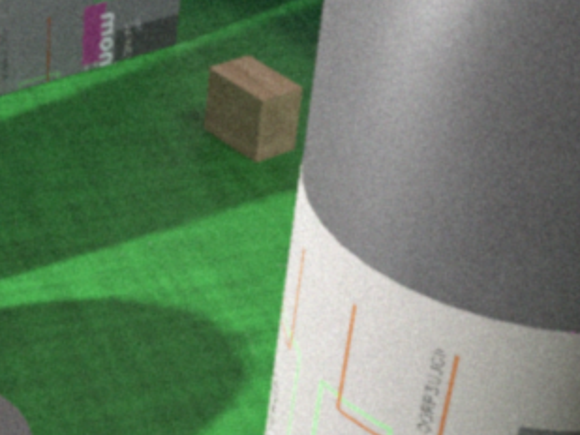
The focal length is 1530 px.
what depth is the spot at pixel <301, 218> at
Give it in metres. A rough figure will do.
0.25 metres
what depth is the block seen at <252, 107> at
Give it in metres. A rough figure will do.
0.55 metres
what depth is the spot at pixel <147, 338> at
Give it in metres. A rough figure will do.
0.46 metres
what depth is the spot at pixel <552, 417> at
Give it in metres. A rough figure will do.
0.23 metres
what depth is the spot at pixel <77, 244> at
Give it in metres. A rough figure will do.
0.50 metres
